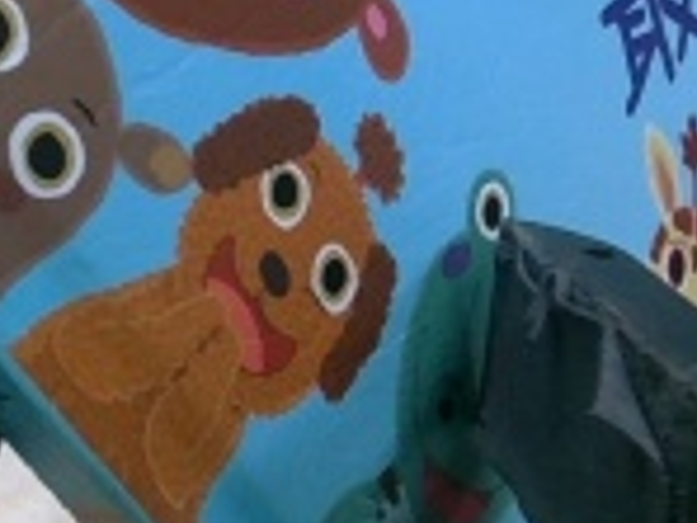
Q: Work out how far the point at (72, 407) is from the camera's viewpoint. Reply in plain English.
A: The point at (72, 407) lies at roughly 7.0 cm from the camera.
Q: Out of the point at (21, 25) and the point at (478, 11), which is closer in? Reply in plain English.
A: Of the point at (21, 25) and the point at (478, 11), the camera is closer to the point at (21, 25).
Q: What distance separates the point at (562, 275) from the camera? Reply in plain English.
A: The distance from the camera to the point at (562, 275) comes out to 9.1 cm.
